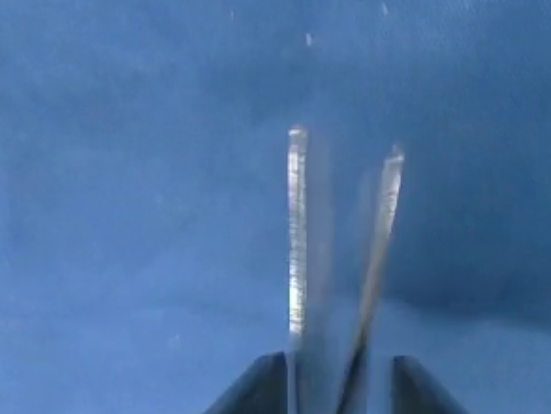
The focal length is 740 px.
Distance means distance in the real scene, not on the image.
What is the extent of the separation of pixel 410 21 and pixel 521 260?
0.052 metres

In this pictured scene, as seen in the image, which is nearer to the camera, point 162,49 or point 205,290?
point 162,49

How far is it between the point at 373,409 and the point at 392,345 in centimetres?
2.3

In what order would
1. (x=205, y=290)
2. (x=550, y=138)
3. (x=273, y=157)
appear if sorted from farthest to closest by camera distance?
1. (x=205, y=290)
2. (x=273, y=157)
3. (x=550, y=138)

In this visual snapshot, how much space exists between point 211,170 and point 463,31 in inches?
2.42

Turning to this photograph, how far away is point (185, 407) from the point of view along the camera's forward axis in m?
0.212

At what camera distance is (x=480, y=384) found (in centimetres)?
16.5

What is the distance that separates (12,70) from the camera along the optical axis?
16.2 cm

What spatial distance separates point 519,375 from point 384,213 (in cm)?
5.0

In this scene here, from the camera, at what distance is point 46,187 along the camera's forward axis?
7.11 inches

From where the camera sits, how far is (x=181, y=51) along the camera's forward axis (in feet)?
0.477

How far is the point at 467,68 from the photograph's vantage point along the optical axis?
12.6cm

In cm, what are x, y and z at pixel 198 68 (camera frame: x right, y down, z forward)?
(-1.4, -2.6, 14.6)

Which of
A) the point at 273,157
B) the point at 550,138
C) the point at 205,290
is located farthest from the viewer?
the point at 205,290

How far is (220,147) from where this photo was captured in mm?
155

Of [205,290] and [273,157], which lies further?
[205,290]

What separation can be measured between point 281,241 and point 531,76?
0.065 m

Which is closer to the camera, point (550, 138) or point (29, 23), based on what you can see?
point (550, 138)

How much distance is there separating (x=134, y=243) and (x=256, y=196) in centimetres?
3.9

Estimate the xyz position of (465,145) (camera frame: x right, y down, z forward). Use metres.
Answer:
(0.035, -0.011, 0.134)

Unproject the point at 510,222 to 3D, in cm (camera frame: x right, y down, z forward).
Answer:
(4.5, 0.3, 13.9)

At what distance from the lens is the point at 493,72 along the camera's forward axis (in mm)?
125

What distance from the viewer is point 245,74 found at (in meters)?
0.143
